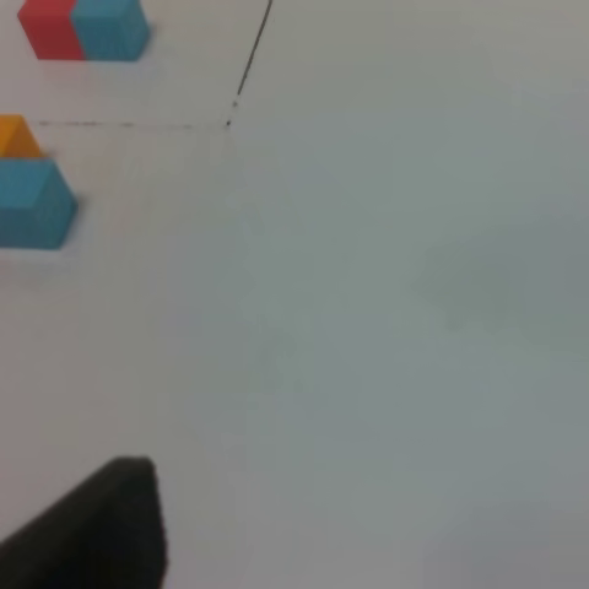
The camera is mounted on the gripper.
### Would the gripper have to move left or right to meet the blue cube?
Left.

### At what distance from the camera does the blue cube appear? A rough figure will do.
About 17 inches.

